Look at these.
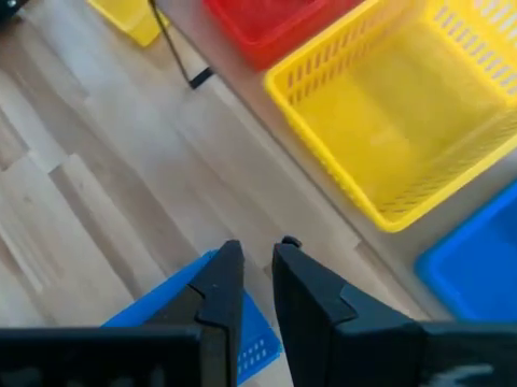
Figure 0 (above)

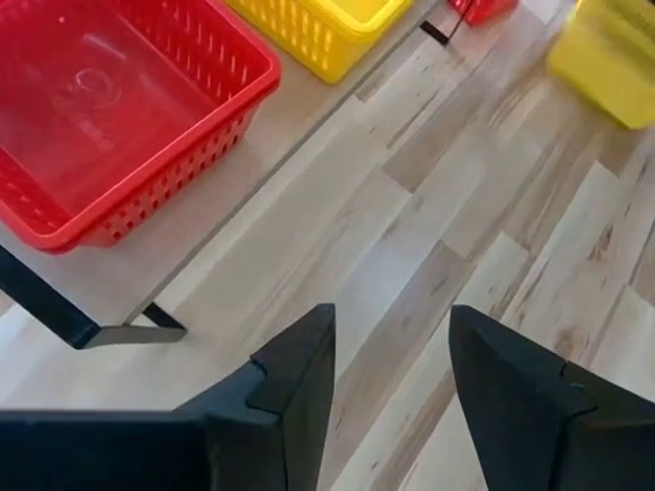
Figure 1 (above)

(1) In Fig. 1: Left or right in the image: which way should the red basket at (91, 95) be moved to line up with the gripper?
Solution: right
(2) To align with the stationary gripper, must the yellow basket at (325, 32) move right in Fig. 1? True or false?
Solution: True
